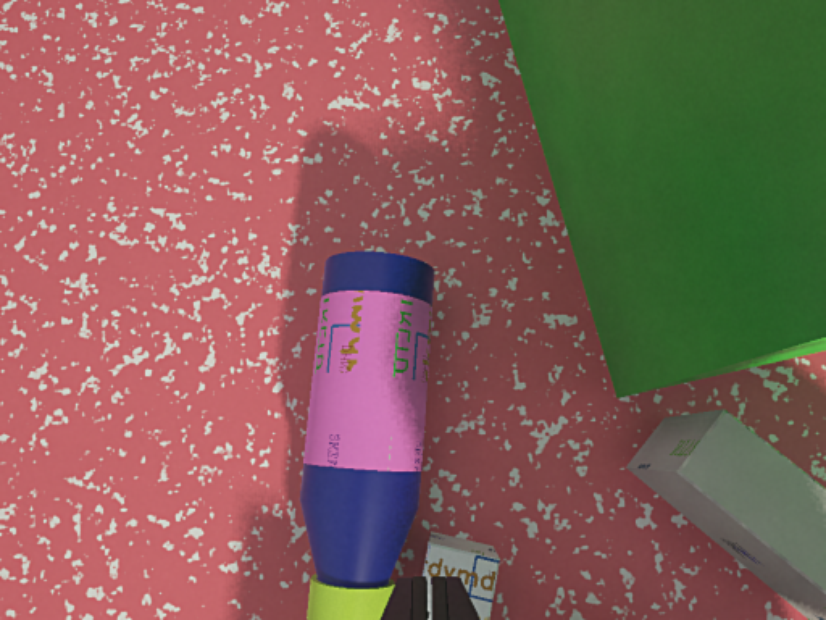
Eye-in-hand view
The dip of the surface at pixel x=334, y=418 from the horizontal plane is 24 deg.
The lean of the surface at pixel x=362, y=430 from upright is 86 deg.
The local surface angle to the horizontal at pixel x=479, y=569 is 0 deg.
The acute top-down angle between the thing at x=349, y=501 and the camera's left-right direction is 86 deg.
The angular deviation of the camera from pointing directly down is 13 deg.
